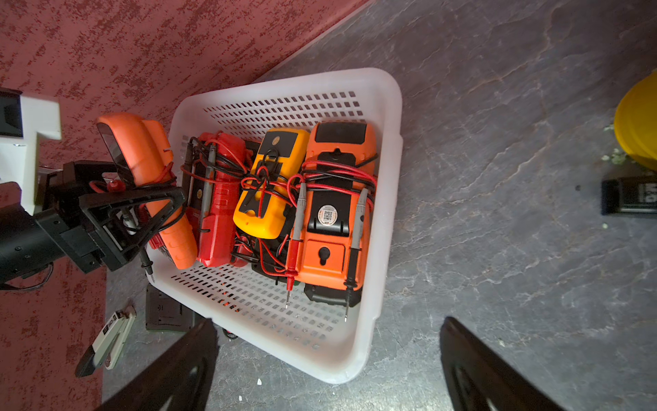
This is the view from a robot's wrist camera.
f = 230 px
Measured from the gripper's fingertips, the farther of the red meter seen at [216, 213] and the white basket seen at [384, 213] is the red meter.
The side of the image the white basket seen at [384, 213] must move toward to reach the orange multimeter seen at [142, 142] is the left.
The orange multimeter seen at [142, 142] is the target; the vertical direction the red meter seen at [216, 213] needs to travel in the image is up.
